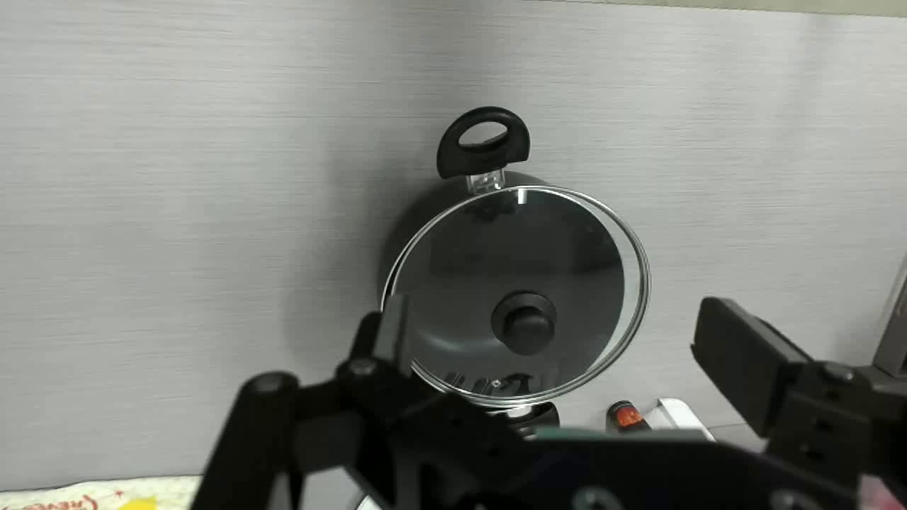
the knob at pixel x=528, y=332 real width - 5.7 cm.
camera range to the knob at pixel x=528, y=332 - 46.4 cm.
